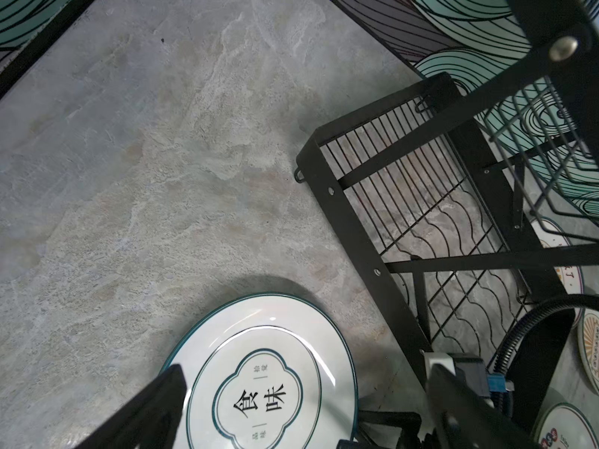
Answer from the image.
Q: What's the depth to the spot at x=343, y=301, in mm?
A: 308mm
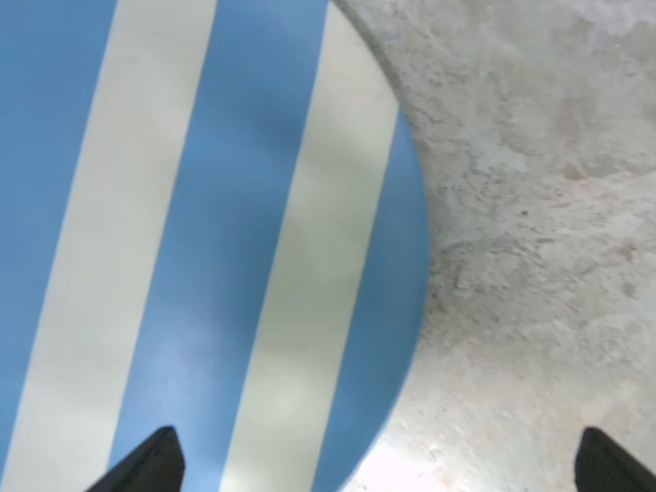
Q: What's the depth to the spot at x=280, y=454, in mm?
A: 147mm
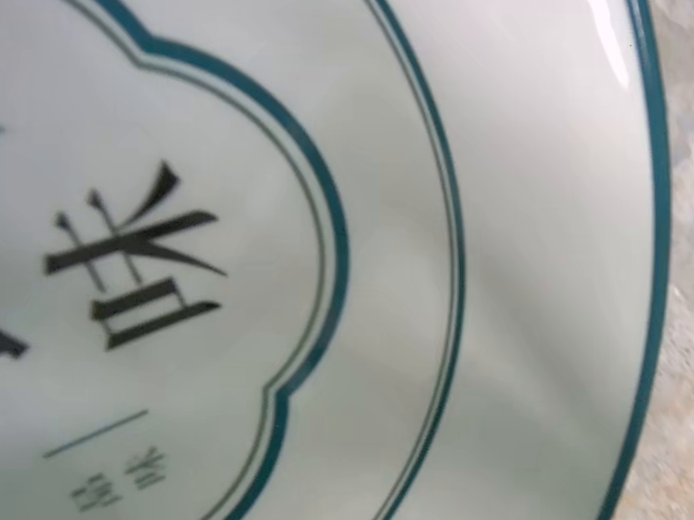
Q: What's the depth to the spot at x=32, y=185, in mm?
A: 96mm
